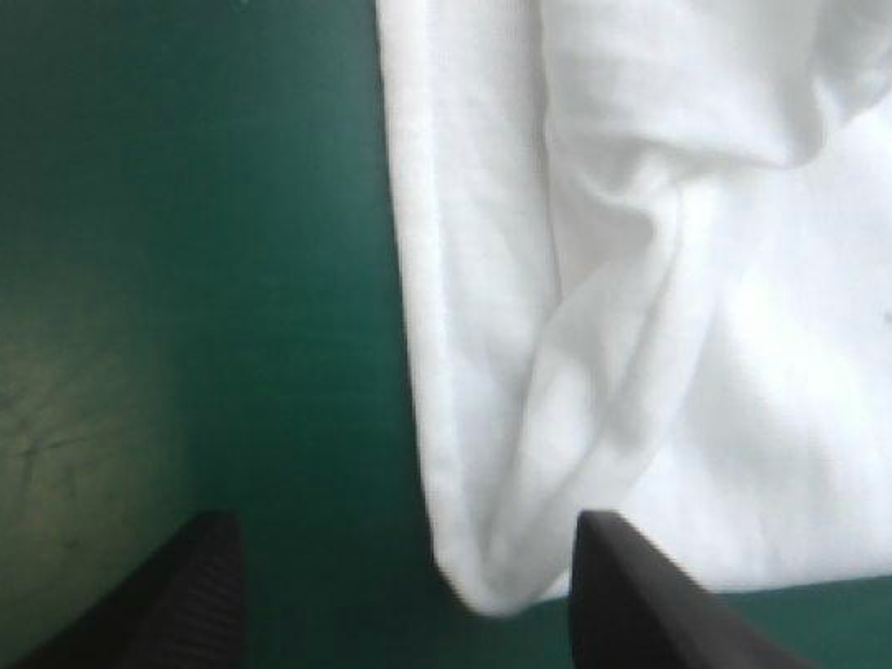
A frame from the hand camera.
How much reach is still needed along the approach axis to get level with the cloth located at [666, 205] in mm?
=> 38 mm
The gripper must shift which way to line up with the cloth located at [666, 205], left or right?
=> right
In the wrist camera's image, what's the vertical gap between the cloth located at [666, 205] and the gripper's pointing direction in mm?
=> 47 mm up
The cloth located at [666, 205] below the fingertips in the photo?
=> no
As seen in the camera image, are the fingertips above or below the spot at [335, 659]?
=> above
